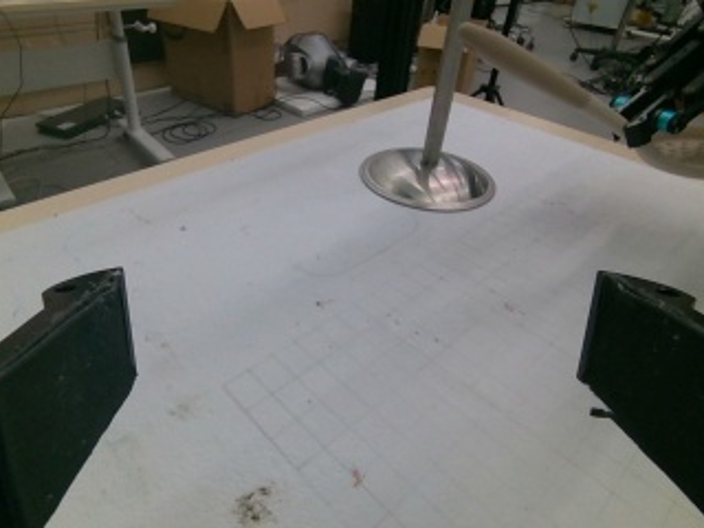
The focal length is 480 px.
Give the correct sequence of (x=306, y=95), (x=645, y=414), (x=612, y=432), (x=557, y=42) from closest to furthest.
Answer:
1. (x=645, y=414)
2. (x=612, y=432)
3. (x=306, y=95)
4. (x=557, y=42)

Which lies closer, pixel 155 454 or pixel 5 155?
pixel 155 454

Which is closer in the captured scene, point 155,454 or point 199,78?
point 155,454

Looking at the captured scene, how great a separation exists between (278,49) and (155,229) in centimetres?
259.2

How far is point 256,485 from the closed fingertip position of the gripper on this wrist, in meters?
0.178

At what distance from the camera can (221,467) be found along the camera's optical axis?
0.251 metres

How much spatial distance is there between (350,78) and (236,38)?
0.619m

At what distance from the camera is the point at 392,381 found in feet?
1.020

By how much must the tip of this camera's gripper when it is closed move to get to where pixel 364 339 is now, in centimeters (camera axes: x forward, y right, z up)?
(22.4, 0.9, -4.6)

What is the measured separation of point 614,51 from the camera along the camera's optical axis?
135.96 inches

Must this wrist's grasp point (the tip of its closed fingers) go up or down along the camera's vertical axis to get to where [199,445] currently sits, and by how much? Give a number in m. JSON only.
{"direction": "down", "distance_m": 0.094}

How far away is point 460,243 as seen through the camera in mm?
448

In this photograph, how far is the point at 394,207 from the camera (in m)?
0.489

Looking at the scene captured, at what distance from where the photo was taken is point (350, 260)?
1.349 feet

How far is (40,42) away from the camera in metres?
1.735

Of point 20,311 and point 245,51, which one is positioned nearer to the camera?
point 20,311

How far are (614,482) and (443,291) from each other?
0.168 meters

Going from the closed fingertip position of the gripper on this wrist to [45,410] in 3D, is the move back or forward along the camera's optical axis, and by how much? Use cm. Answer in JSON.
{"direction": "back", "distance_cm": 5.6}

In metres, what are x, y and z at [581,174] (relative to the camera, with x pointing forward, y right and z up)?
(0.595, 0.272, 0.106)

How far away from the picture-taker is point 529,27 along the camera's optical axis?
3795mm

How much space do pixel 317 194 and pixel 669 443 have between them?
439 millimetres

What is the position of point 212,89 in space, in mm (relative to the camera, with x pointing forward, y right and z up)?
(2241, -675, 842)

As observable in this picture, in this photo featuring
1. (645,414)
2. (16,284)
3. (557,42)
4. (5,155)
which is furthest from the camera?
(557,42)

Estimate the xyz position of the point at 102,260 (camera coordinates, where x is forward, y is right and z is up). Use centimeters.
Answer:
(37.8, -20.7, 0.3)

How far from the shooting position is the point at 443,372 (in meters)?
0.321

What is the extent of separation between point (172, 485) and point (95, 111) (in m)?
2.239

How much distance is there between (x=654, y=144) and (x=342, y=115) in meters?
0.397
